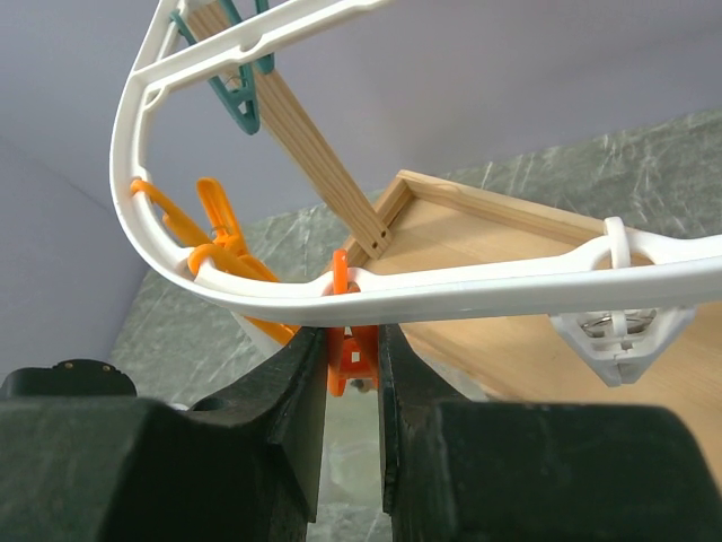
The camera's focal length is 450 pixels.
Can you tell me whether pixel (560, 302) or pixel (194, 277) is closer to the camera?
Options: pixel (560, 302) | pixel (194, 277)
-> pixel (560, 302)
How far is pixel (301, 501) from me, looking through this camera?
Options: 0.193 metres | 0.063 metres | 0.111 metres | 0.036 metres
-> 0.063 metres
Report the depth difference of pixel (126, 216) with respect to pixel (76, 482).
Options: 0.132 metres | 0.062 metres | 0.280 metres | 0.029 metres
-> 0.132 metres
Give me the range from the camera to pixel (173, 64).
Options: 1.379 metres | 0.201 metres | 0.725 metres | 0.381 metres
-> 0.201 metres
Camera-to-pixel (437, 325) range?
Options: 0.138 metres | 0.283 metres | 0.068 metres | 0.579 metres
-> 0.579 metres
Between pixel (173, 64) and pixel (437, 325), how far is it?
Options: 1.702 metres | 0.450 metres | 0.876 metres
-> 0.450 metres
